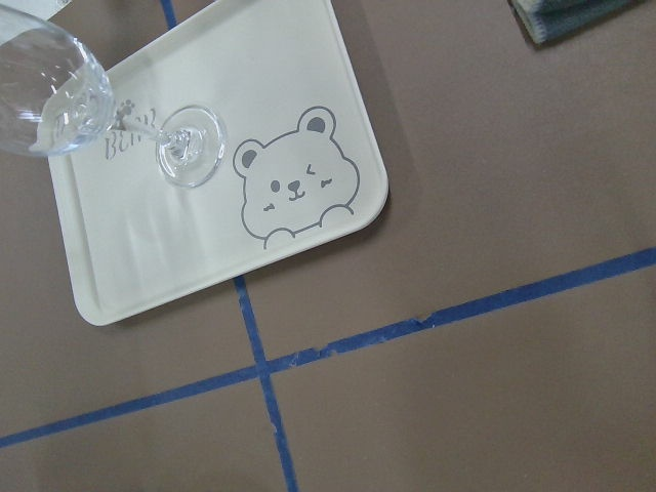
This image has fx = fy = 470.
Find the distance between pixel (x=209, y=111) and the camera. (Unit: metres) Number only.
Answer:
0.400
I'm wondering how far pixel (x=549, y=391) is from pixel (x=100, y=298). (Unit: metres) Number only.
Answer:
0.376
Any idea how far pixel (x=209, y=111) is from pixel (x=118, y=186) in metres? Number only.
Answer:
0.116
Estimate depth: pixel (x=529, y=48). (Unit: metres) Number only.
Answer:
0.305
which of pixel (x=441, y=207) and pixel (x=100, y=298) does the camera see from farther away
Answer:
pixel (x=100, y=298)
